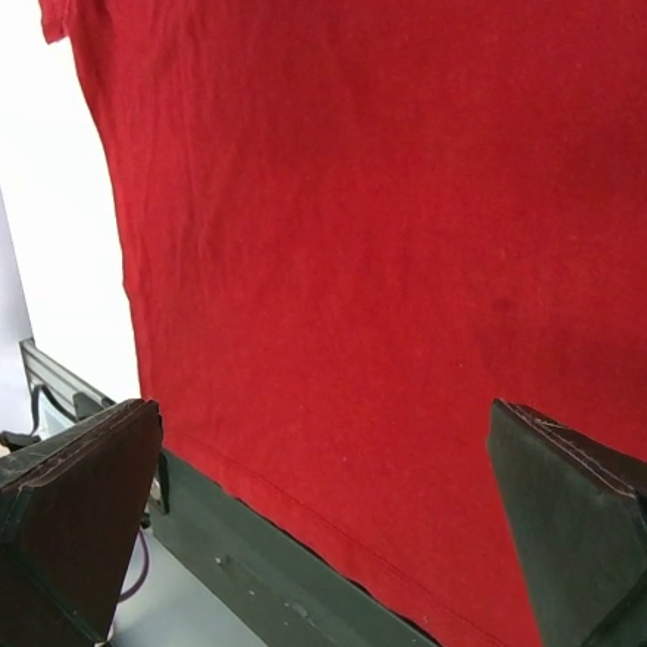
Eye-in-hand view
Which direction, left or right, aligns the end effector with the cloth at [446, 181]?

From what I can see, right.

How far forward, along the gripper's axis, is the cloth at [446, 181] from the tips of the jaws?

Still 4.6 inches.

